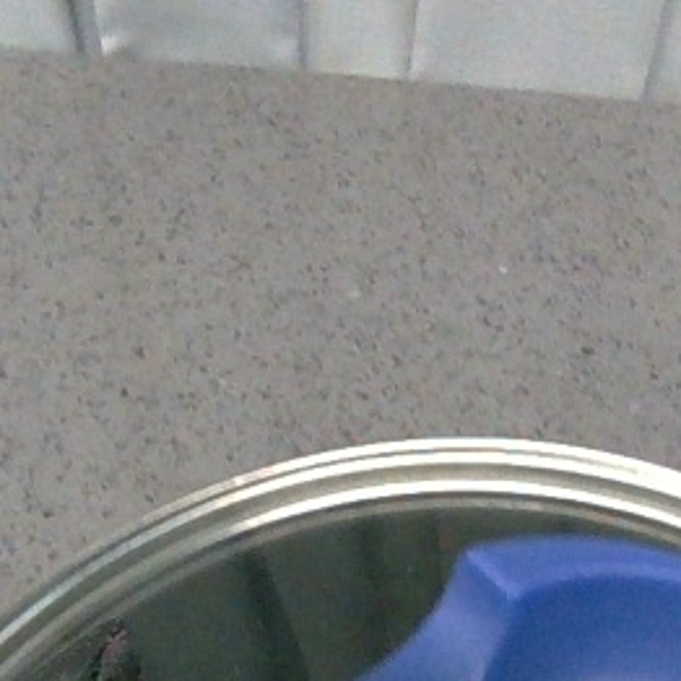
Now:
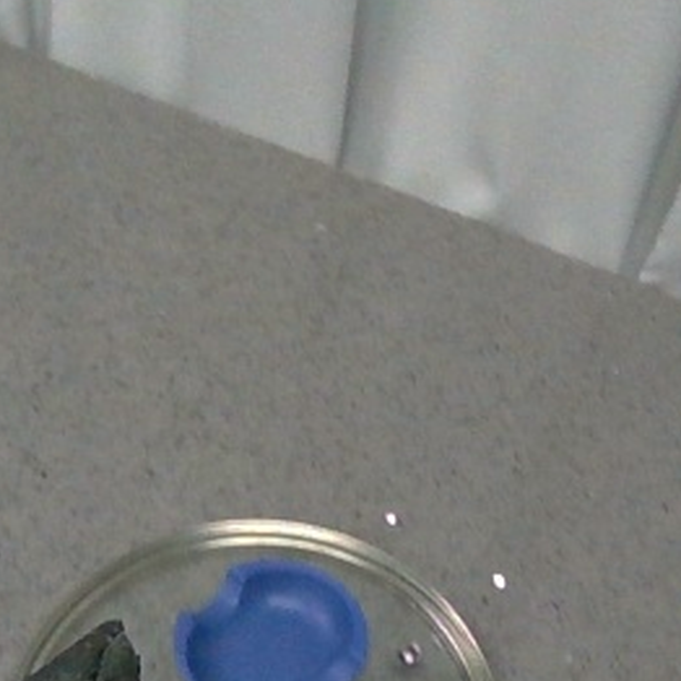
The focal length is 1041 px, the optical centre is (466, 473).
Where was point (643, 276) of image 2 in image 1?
[106, 43]
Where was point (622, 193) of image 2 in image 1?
out of view
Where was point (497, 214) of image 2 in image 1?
out of view
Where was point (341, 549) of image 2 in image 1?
out of view
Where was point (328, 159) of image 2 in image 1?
out of view
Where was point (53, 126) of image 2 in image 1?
out of view
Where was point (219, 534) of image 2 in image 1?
out of view
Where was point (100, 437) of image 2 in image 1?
out of view
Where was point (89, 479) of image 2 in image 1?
out of view
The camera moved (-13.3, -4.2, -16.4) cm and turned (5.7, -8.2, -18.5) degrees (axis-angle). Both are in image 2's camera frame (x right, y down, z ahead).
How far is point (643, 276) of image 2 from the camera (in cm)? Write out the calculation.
Same point in image 1: (106, 43)
Lens distortion: small
Without the rotation = (106, 43) rotated by (-5.7, 8.2, 18.5) degrees = (401, 107)
Parallax in x = 401 - 643 = -242 px
Pixels from centre = 401 - 466 = -65 px
Depth = (focal length · move right - pixels from centre · move ahead) / parallax = (1041 · (-13.3) - (-65) · (-16.4)) / (-242) = (-13845.3 - 1066) / (-242) = -14911.3 / (-242) = 61.6 cm
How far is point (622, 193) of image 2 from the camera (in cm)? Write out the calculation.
Same point in image 1: out of view, so can't triangulate
Depth by eye ≈ 57.8 cm
